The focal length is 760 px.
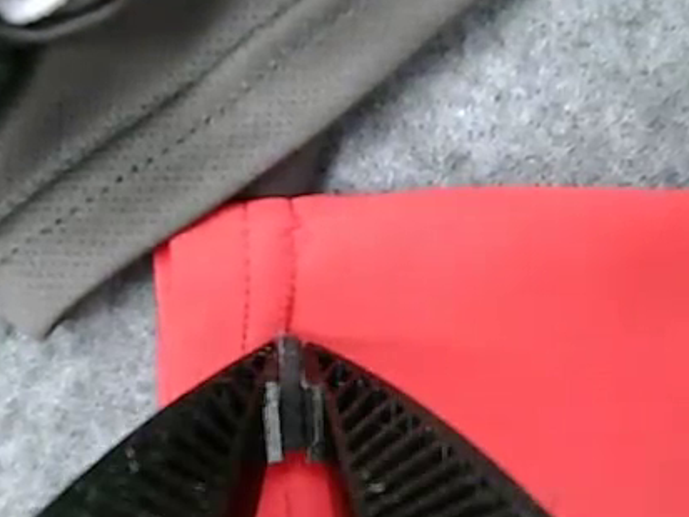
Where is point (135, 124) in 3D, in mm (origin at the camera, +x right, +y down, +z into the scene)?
(-31, -20, 112)

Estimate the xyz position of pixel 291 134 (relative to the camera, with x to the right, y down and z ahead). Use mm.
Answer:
(-8, -19, 116)

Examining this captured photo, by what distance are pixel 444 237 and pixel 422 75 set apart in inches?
1.13

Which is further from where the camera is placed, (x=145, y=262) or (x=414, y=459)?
(x=145, y=262)

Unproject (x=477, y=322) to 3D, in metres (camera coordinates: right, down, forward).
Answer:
(0.022, 0.011, 0.128)

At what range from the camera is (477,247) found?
0.417ft

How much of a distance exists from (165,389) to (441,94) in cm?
6.9

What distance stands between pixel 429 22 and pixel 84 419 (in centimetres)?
8.6

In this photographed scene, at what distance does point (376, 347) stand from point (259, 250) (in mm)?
26

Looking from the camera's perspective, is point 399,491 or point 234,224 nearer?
point 399,491

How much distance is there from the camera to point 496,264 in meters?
0.127

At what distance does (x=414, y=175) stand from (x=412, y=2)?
0.030 m

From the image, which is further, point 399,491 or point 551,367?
point 551,367

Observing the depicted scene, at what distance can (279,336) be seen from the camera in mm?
124

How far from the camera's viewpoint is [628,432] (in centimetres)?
13.2

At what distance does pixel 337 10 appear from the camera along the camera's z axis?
4.45 inches

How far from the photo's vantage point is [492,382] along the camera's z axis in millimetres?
129

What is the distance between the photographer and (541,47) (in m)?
0.133

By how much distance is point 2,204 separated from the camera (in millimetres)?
111

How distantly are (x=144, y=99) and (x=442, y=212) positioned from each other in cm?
5.1

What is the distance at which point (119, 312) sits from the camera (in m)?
0.128
